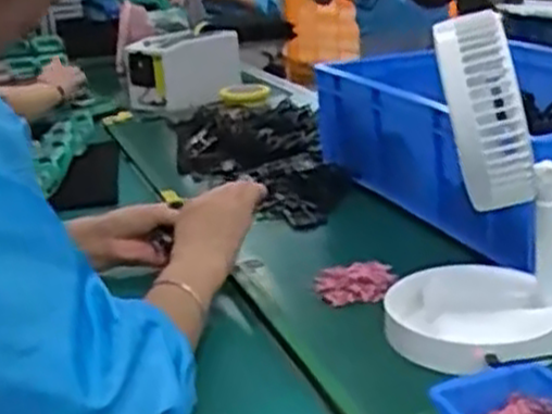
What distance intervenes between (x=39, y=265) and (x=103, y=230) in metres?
0.341

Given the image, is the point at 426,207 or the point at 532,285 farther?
the point at 426,207

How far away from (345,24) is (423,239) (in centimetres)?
173.3

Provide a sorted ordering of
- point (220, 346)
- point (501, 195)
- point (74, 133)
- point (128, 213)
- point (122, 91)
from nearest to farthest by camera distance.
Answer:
point (501, 195)
point (220, 346)
point (128, 213)
point (74, 133)
point (122, 91)

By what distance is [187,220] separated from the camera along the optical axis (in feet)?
2.989

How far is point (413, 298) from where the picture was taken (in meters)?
0.799

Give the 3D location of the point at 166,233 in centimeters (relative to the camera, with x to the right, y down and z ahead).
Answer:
(-11.9, 2.8, 94.3)

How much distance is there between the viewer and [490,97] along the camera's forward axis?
0.619m

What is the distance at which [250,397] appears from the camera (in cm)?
88.1

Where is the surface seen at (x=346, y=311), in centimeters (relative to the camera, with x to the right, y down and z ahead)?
(6.8, 10.2, 84.3)

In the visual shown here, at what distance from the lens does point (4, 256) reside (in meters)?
0.580

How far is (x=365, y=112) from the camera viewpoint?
1.039 meters

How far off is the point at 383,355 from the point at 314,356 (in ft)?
0.234

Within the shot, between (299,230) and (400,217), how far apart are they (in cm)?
14.1

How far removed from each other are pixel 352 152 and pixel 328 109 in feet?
0.295

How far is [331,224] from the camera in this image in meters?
1.068

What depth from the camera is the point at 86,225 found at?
939mm

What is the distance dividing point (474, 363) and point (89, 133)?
0.897 metres

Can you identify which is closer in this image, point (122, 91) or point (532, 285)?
point (532, 285)

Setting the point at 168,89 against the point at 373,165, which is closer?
the point at 373,165

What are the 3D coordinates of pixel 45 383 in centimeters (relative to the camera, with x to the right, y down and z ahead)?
(-15.9, 12.1, 60.2)

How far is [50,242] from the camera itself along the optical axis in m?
0.620

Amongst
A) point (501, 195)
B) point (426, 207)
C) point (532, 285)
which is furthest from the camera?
point (426, 207)
